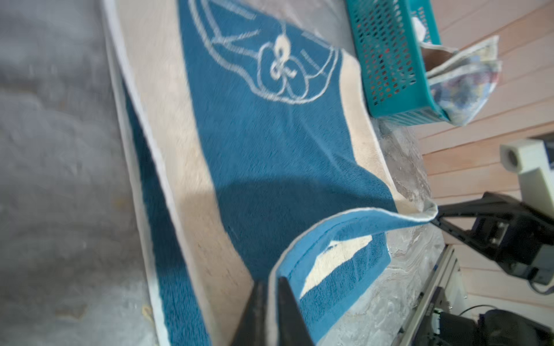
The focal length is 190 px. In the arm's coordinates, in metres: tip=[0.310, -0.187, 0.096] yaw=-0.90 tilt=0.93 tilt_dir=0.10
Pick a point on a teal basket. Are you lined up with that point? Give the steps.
Teal basket: pixel (399, 99)
Where the gripper would land if lowered straight down: (213, 269)
Error right in the image ≈ 0.301 m
Error up in the image ≈ 0.242 m
Image right, in the arm's axes = (cos(yaw), sin(yaw)) = (cos(-0.90), sin(-0.90)) = (0.622, -0.783)
Image up, in the arm's axes = (-sin(yaw), cos(yaw)) = (0.783, 0.622)
Move = error right * image right + error up * image up = 0.301 * (0.622, -0.783) + 0.242 * (0.783, 0.622) = (0.377, -0.085) m
New position = tip + move = (0.310, -0.187) + (0.377, -0.085) = (0.687, -0.272) m
Distance to move = sqrt(0.377^2 + (-0.085)^2) = 0.386 m
Lined up (within 0.02 m)? 0.386 >= 0.02, so no
